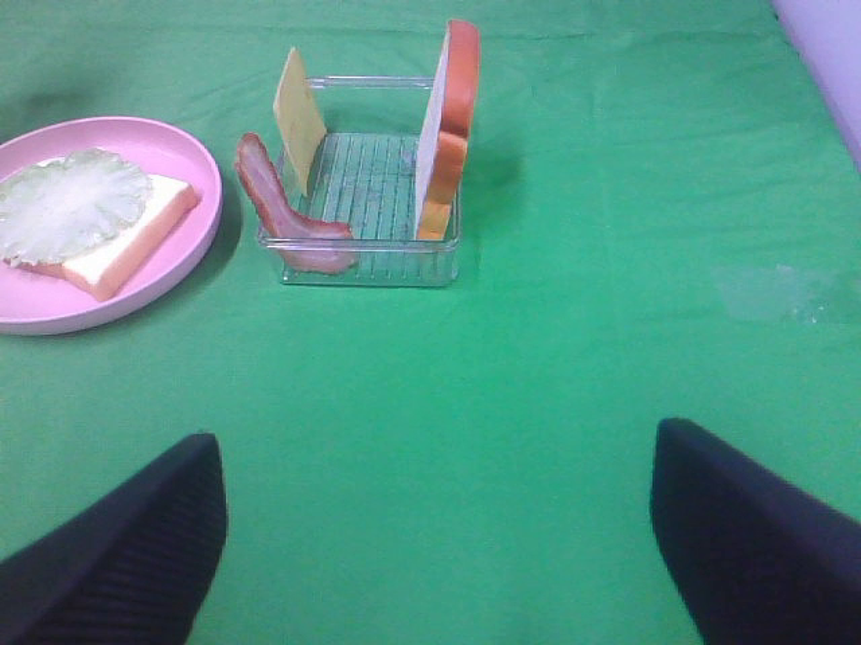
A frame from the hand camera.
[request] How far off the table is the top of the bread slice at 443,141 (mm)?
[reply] 127 mm
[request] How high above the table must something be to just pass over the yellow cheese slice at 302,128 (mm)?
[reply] 72 mm
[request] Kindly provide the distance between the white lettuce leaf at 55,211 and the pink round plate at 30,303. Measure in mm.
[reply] 70 mm
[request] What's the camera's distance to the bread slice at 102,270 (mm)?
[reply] 444 mm
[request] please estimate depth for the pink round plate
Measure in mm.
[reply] 448 mm
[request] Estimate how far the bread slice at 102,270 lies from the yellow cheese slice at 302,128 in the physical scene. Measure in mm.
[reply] 179 mm
